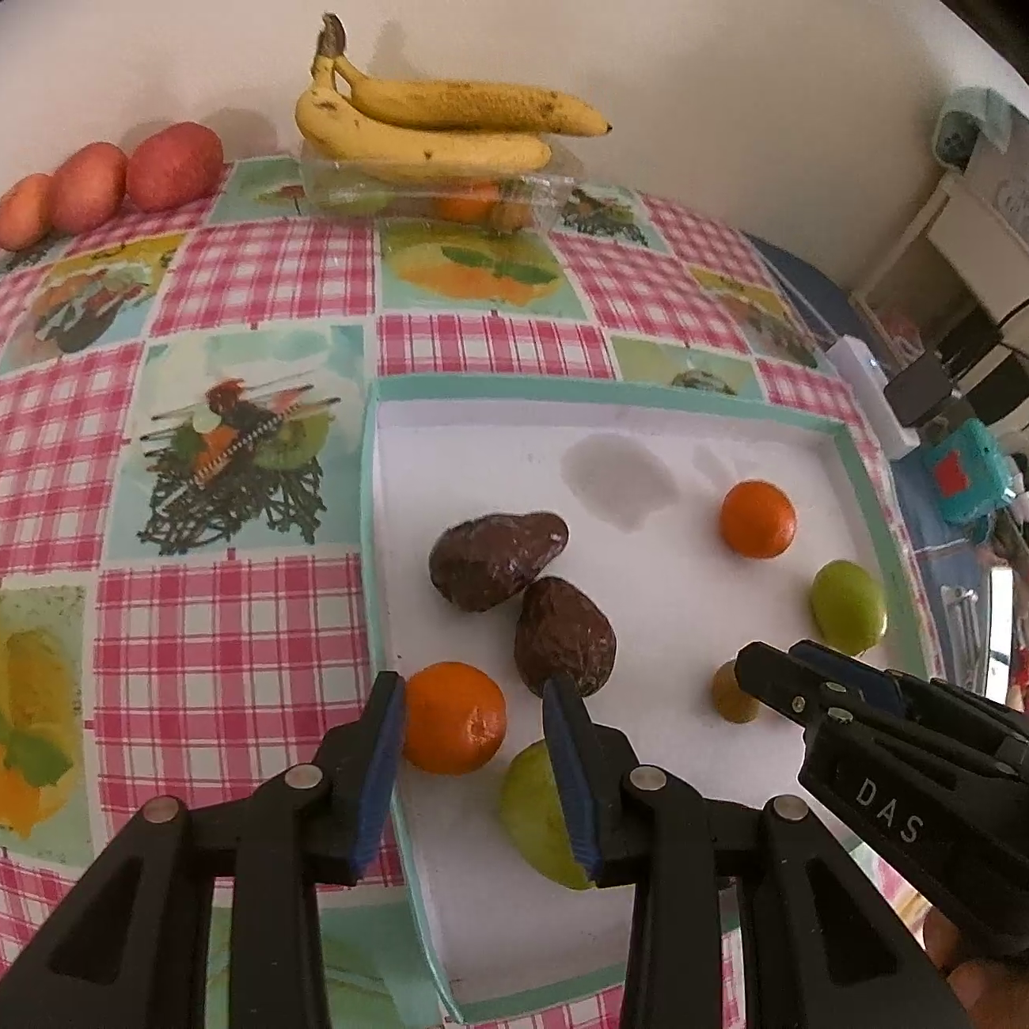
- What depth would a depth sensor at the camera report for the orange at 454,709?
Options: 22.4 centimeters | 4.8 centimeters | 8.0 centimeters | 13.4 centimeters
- 13.4 centimeters
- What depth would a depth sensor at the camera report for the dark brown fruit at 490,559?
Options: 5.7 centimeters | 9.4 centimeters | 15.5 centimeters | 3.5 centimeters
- 15.5 centimeters
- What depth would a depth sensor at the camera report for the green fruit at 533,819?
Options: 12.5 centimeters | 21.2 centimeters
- 12.5 centimeters
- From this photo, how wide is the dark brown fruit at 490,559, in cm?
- 2.8 centimeters
